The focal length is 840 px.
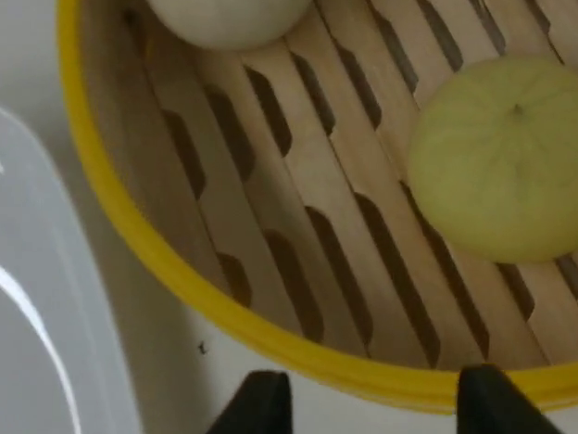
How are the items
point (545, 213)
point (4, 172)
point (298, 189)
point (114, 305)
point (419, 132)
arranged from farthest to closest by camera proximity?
point (4, 172), point (114, 305), point (298, 189), point (419, 132), point (545, 213)

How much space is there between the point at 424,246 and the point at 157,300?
0.093 m

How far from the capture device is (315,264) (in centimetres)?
23.7

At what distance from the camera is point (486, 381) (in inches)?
4.27

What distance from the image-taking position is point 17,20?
317 mm

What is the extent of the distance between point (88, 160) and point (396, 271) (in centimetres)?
8.9

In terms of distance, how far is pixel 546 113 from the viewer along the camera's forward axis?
20.4 centimetres

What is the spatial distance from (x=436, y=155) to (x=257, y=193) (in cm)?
5.9

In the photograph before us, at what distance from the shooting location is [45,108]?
302 mm

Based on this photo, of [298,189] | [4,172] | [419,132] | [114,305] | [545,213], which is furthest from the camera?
[4,172]

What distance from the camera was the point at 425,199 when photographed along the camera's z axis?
0.217 m

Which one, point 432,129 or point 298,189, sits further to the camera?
point 298,189

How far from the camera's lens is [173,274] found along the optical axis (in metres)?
0.209

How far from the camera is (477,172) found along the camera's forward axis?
206 millimetres

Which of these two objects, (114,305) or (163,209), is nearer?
(163,209)

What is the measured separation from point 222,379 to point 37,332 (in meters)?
0.062

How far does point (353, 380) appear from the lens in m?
0.193

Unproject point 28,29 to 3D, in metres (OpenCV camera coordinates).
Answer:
(-0.095, -0.069, 0.315)

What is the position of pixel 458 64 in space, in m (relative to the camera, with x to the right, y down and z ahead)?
(0.051, -0.046, 0.253)

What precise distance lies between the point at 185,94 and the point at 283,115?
31 millimetres

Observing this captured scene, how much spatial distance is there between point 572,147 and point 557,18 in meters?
0.066

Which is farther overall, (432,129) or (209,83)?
(209,83)

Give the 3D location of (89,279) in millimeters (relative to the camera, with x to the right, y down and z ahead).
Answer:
(-62, 19, 265)
